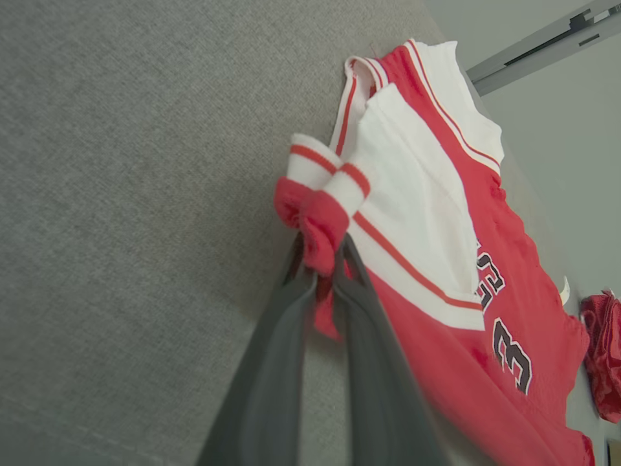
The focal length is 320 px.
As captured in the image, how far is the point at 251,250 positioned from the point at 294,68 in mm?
106

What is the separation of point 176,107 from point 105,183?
0.04 meters

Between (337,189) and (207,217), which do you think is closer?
(337,189)

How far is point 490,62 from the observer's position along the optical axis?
0.68 meters

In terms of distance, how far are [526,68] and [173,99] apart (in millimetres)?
814

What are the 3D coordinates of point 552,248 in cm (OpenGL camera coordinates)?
(34.8, -2.2, -44.5)

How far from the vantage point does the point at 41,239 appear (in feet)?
0.35

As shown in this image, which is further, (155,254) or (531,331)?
(531,331)

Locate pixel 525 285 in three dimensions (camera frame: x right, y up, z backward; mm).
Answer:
(225, -55, -326)

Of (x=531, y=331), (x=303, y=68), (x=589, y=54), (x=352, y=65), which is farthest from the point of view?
(x=589, y=54)

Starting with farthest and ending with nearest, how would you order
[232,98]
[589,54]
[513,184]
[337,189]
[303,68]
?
[589,54]
[513,184]
[303,68]
[232,98]
[337,189]

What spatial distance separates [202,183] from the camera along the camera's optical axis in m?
0.14

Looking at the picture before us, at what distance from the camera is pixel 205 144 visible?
139 millimetres

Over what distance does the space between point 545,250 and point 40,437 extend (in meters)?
0.52

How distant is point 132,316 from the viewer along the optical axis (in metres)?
0.12

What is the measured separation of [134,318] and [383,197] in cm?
13.2

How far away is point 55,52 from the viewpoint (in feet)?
0.36

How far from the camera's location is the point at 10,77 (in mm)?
102

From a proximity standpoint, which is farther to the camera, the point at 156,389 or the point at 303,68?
the point at 303,68

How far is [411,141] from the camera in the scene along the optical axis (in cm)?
21.2

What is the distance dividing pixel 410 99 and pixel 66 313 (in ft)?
0.80

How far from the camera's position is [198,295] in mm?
133

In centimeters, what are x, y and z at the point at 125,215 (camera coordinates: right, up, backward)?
(-7.0, 0.7, -12.0)
